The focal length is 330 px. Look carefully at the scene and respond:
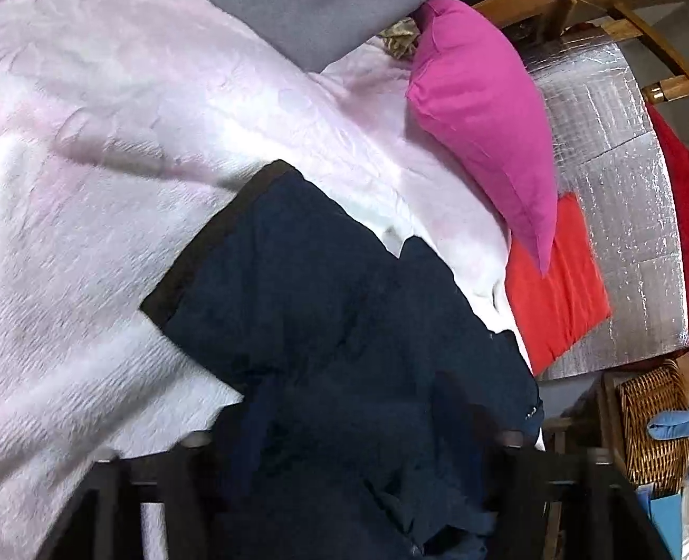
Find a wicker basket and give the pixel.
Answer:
[639, 414]

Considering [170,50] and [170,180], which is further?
[170,50]

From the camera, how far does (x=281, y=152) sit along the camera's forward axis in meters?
0.213

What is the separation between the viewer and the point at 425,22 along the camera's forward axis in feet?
1.077

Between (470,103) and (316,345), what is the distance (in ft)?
0.899

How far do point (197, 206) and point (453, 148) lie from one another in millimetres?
297

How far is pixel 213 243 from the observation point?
14.1 cm

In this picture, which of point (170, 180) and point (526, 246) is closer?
point (170, 180)

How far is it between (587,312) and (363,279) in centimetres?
87.6

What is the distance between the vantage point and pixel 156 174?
136 millimetres

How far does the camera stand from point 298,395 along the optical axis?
0.142m

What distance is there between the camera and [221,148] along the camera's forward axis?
0.171 meters

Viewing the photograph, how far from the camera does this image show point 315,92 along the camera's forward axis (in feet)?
0.995

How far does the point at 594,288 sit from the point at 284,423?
3.134ft

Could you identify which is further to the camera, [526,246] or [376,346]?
[526,246]

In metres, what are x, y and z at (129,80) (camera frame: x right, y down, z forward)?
(-0.130, -0.122, 0.136)

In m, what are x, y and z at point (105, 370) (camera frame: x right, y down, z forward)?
(-0.090, 0.033, 0.094)

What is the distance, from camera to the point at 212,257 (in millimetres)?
135
